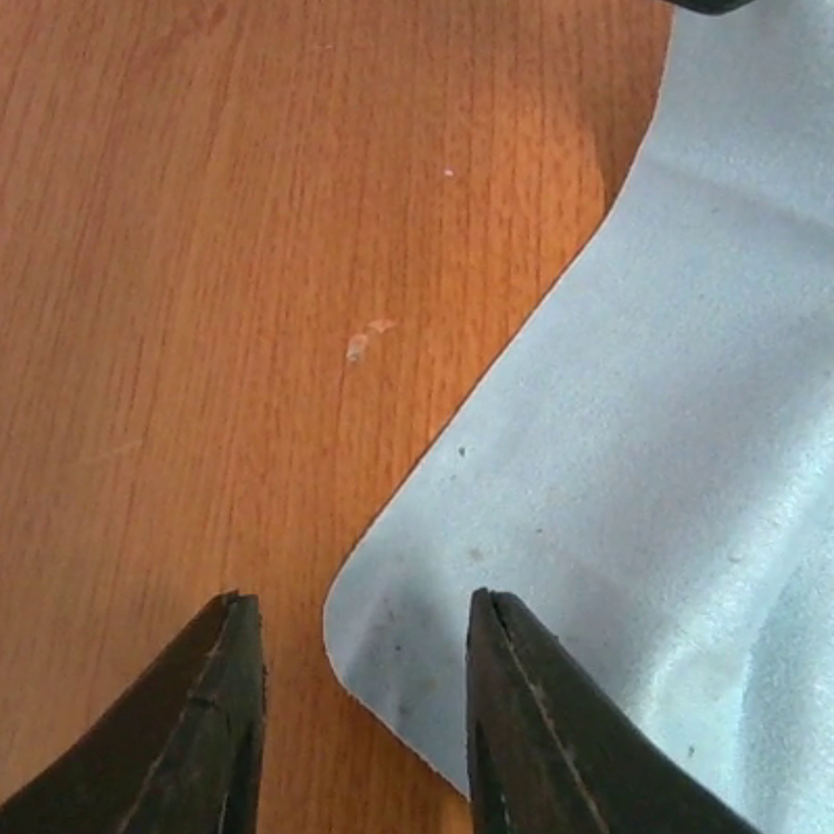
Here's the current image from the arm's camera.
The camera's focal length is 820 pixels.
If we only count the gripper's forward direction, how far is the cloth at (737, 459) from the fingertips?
About 0.8 in
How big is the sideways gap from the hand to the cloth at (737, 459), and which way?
2.0 in right
